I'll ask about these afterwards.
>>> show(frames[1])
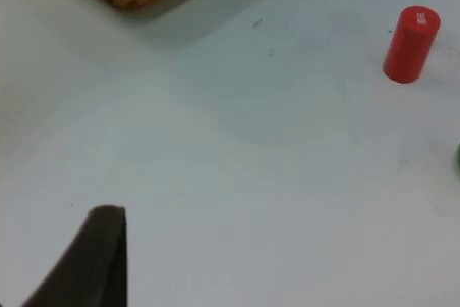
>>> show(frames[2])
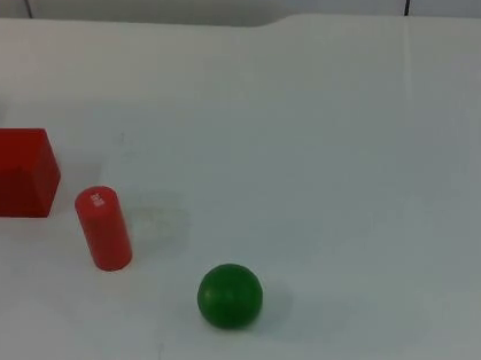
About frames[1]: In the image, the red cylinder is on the right.
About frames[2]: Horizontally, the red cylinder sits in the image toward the left.
